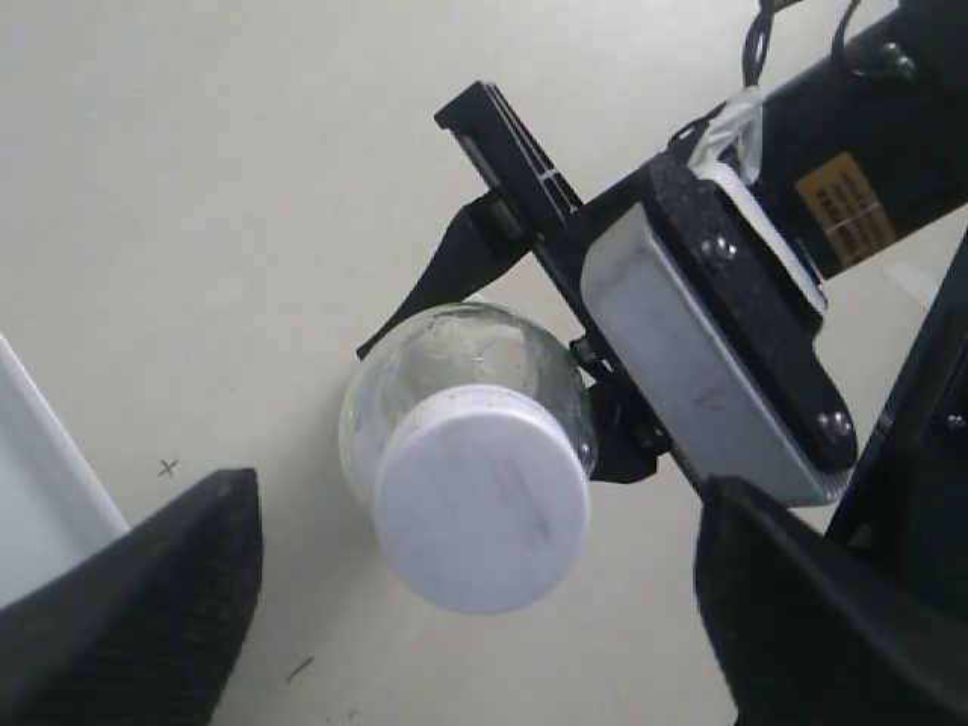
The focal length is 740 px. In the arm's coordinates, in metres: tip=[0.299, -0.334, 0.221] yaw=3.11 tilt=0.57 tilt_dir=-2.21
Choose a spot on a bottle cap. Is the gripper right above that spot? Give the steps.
Bottle cap: pixel (481, 516)
Where the gripper would land: (489, 527)
Gap right in the image ≈ 0.000 m
Gap up in the image ≈ 0.002 m
Image right, in the arm's axes = (cos(yaw), sin(yaw)) = (cos(3.11), sin(3.11)) = (-1.000, 0.032)
Image up, in the arm's axes = (-sin(yaw), cos(yaw)) = (-0.032, -1.000)
Move = gap right × image right + gap up × image up = 0.000 × (-1.000, 0.032) + 0.002 × (-0.032, -1.000) = (0.000, -0.002) m
Goal = tip + move = (0.299, -0.334) + (0.000, -0.002) = (0.299, -0.336) m
Length of the move = √(0.000² + (-0.002)²) = 0.002 m
Lined up (within 0.02 m)? 0.002 < 0.02, so yes
